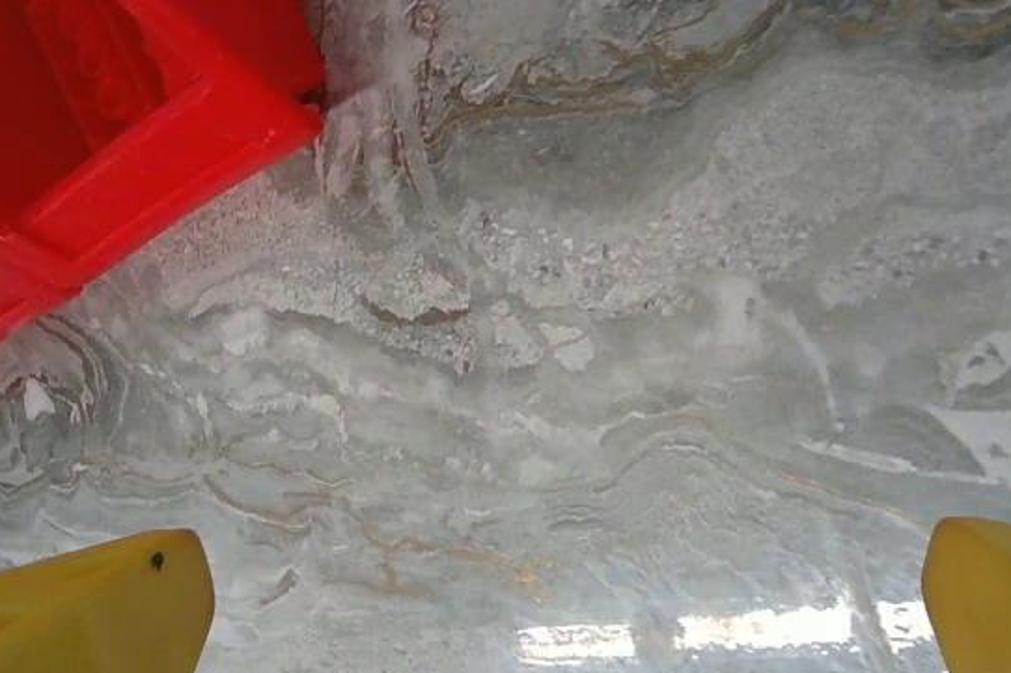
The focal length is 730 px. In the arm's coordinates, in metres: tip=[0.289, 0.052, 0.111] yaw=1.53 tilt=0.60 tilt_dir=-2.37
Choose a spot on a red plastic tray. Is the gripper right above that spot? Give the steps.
Red plastic tray: pixel (140, 60)
Where the gripper would land: (740, 408)
Error right in the picture: about -0.178 m
Error up in the picture: about 0.103 m
Picture right, in the arm's axes = (cos(yaw), sin(yaw)) = (cos(1.53), sin(1.53)) = (0.041, 0.999)
Picture up, in the arm's axes = (-sin(yaw), cos(yaw)) = (-0.999, 0.041)
Move = error right * picture right + error up * picture up = -0.178 * (0.041, 0.999) + 0.103 * (-0.999, 0.041) = (-0.110, -0.174) m
Target = tip + move = (0.289, 0.052) + (-0.110, -0.174) = (0.179, -0.122) m
Length of the move = sqrt((-0.110)^2 + (-0.174)^2) = 0.206 m
Lined up (within 0.02 m)? 0.206 >= 0.02, so no
